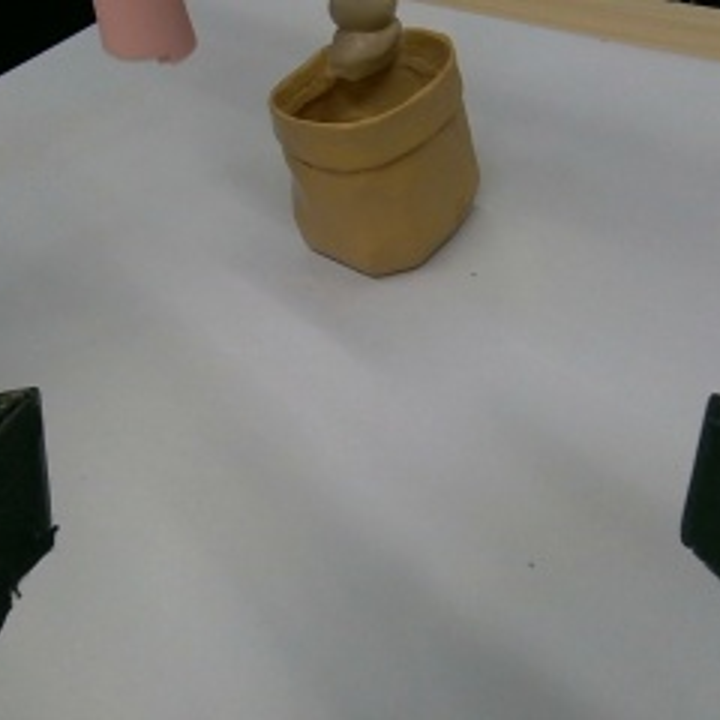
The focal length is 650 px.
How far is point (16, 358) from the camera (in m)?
0.31
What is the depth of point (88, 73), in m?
0.49
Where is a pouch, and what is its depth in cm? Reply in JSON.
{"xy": [379, 154], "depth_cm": 23.9}
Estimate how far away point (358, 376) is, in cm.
25.6
